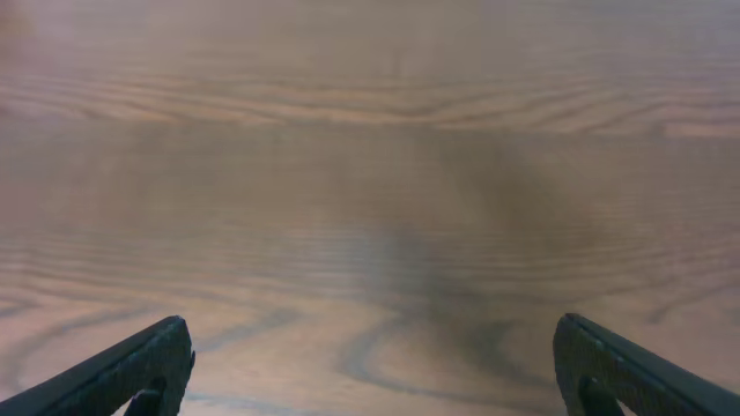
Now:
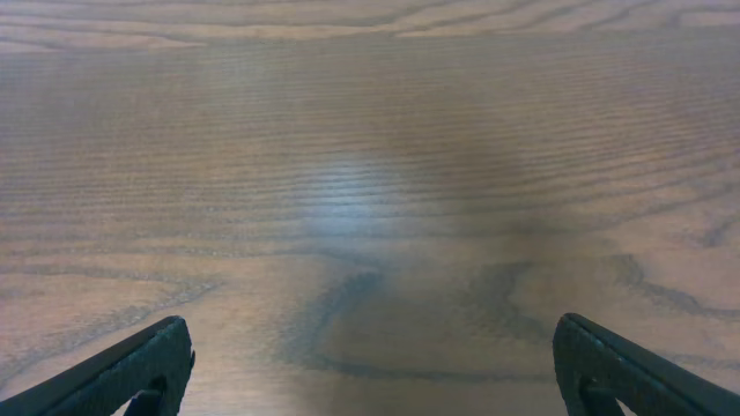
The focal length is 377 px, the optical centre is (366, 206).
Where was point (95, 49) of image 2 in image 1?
[205, 120]
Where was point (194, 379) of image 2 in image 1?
[279, 380]
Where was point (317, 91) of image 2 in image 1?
[369, 171]
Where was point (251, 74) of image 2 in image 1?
[321, 152]
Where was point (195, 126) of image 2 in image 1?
[280, 192]
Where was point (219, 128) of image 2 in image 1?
[296, 195]
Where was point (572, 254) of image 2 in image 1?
[546, 319]
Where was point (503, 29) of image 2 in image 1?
[518, 127]
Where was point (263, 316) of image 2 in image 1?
[325, 341]
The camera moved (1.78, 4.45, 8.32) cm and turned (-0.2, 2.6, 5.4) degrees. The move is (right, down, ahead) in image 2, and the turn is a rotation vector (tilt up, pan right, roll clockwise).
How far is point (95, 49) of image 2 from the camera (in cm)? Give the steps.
Same point in image 1: (205, 120)
Lens distortion: small
Corrected for the turn = (205, 120) rotated by (0.2, -2.6, -5.4) degrees = (177, 133)
Shift in y = 133 − 49 = 84 px
Pixels from centre = 133 − 206 = -73 px
Depth = (focal length × move down − pixels from centre × move ahead) / shift = (377 × 4.45 − (-73) × 8.32) / 84 = (1677.65 − (-607.36)) / 84 = 2285.01 / 84 = 27.2 cm
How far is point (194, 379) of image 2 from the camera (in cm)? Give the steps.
Same point in image 1: (279, 380)
Lens distortion: small
Corrected for the turn = (279, 380) rotated by (0.2, -2.6, -5.4) degrees = (278, 389)
Shift in x = 278 − 194 = 84 px
Pixels from centre = 278 − 366 = -88 px
Depth = (focal length × move right − pixels from centre × move ahead) / shift = (377 × 1.78 − (-88) × 8.32) / 84 = (671.06 − (-732.16)) / 84 = 1403.22 / 84 = 16.7 cm
